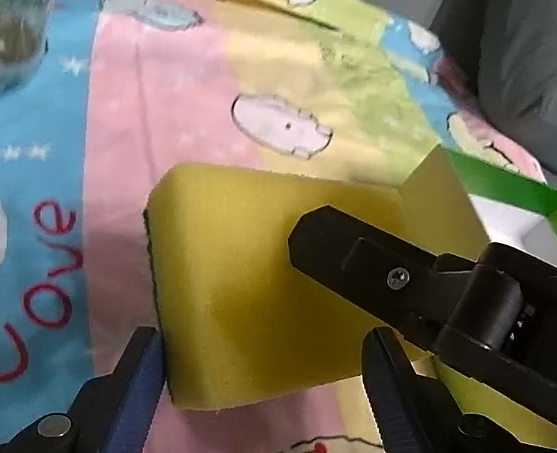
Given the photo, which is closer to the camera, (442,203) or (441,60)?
(442,203)

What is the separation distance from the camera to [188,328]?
0.10m

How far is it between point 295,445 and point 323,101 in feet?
0.98

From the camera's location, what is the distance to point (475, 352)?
5.9cm

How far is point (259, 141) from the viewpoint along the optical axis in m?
0.32

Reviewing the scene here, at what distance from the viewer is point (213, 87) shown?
0.34 meters

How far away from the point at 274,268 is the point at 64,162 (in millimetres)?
175

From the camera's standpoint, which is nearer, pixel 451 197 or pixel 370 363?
pixel 370 363

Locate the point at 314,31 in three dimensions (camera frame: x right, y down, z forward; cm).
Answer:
(4.3, -22.6, 50.6)

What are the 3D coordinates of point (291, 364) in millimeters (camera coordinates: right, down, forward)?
(3, 34, 112)

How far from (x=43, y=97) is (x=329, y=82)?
10.78 inches

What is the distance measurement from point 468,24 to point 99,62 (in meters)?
0.59

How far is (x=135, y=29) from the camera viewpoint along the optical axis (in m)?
0.35

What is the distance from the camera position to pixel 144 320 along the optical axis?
20.2 cm

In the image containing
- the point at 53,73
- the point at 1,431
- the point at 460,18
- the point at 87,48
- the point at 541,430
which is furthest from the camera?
the point at 460,18

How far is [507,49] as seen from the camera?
1.800 feet

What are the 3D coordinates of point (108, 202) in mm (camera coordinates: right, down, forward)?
(-90, -12, 233)

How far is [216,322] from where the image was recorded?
4.06 inches

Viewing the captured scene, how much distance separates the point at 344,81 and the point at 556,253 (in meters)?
0.27

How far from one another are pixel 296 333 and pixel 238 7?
465 mm

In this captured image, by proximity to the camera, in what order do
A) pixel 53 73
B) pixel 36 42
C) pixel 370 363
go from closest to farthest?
pixel 370 363
pixel 36 42
pixel 53 73

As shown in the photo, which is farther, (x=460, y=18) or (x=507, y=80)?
(x=460, y=18)

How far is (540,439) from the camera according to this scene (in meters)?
0.18
